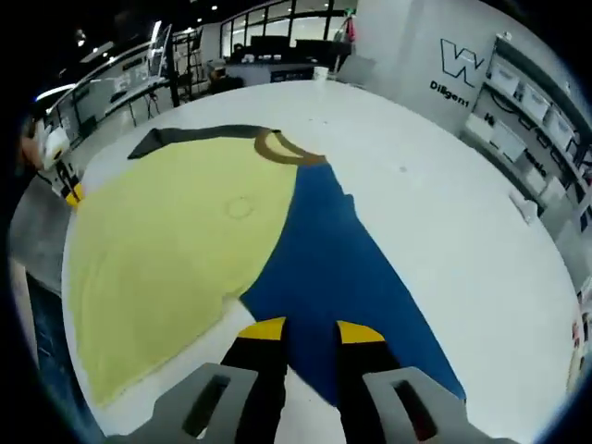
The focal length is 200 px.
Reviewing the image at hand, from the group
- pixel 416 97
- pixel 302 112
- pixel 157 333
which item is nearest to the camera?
pixel 157 333

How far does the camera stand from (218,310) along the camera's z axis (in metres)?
0.142

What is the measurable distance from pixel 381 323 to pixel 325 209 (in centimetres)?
13.2

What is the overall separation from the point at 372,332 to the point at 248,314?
10.0 centimetres

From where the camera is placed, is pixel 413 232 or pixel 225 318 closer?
pixel 225 318

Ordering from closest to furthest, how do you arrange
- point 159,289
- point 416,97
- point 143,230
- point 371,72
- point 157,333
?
1. point 157,333
2. point 159,289
3. point 143,230
4. point 371,72
5. point 416,97

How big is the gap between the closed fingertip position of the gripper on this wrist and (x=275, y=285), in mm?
51

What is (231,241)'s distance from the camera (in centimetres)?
18.4

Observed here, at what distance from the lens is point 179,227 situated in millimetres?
187

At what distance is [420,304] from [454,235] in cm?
13.6

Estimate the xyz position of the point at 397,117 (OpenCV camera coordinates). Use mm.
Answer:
(302, -386, 527)

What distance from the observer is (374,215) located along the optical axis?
0.743 ft

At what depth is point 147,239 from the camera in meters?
0.172

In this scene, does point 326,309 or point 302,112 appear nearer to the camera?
point 326,309

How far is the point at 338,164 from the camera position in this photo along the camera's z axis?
28.4cm

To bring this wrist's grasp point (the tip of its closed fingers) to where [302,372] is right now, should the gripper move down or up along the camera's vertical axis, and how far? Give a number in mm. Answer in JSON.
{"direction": "down", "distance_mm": 51}

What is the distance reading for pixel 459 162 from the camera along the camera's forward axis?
0.397 metres

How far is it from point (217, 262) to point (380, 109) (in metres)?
0.678

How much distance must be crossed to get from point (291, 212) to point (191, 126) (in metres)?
0.375

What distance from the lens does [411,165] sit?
0.320m

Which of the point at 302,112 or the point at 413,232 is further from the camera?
the point at 302,112

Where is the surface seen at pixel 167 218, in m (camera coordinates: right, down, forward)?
(-0.168, -0.015, 0.192)

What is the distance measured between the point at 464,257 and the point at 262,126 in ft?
1.391

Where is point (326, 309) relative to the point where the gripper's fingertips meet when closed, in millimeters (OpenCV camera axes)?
(5, 9, 24)

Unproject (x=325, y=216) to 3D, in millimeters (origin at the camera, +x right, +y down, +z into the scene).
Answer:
(19, -16, 210)

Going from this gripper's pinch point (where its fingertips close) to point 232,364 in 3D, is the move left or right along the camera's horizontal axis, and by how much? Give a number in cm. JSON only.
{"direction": "left", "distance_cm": 4.2}

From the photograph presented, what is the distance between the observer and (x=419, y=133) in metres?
0.458
